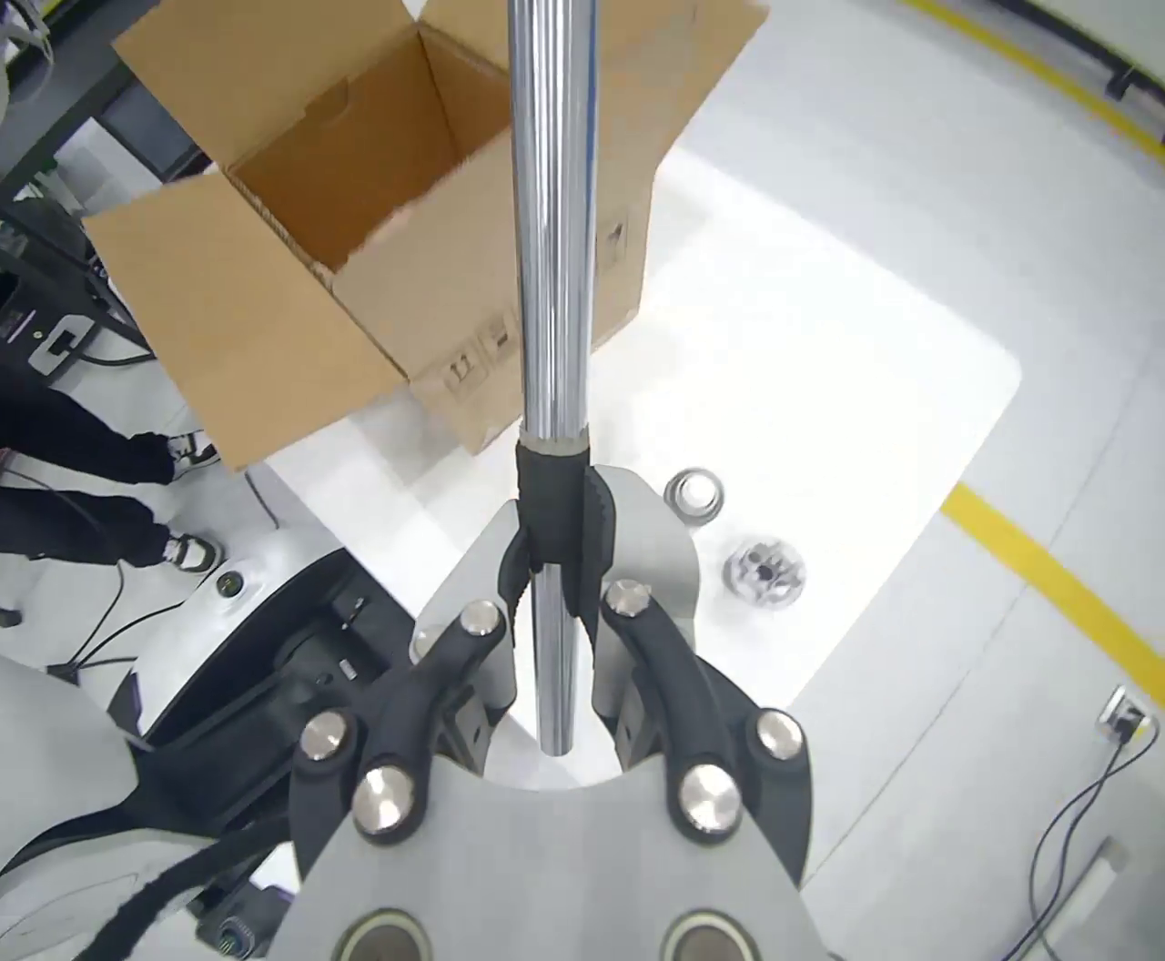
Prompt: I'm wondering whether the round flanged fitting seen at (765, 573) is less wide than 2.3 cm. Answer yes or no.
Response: No

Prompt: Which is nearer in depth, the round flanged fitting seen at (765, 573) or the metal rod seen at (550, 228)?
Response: metal rod

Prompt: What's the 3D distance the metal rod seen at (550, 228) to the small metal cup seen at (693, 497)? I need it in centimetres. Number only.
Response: 26.5

